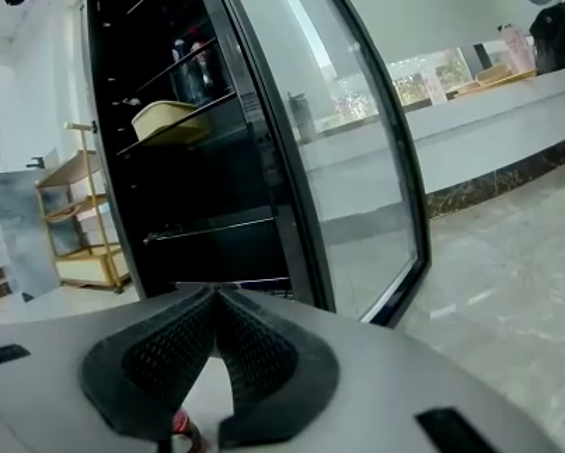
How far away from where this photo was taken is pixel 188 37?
0.440 metres

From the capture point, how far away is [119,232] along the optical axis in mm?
356

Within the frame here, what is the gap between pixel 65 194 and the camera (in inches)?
37.13

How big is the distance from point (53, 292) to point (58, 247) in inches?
11.81

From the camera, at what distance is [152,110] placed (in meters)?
0.280

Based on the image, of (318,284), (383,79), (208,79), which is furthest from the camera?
(208,79)

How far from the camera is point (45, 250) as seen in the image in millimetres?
813

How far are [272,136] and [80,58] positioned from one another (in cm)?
211.0

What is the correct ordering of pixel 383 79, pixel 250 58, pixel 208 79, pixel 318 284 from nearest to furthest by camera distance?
pixel 250 58 → pixel 318 284 → pixel 383 79 → pixel 208 79

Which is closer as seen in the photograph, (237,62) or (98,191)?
(237,62)

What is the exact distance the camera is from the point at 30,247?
2.333ft

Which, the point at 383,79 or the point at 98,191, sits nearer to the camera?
the point at 383,79

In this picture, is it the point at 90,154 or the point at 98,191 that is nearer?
the point at 90,154

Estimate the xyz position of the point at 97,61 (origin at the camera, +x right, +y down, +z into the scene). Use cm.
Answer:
(-41.4, -37.8, 26.6)

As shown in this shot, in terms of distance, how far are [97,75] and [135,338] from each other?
56.3cm

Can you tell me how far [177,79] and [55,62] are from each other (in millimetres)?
1710

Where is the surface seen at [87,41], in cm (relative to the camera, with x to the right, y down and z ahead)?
(-43.9, -43.0, 23.1)

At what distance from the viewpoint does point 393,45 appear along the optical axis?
0.766 m

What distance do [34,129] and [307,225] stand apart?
7.909ft

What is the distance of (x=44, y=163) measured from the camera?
2.949 ft

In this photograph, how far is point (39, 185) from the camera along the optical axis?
0.741 m

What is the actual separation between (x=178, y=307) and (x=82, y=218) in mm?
1612

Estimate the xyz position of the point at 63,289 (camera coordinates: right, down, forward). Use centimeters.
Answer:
(-125.9, 48.1, 85.9)
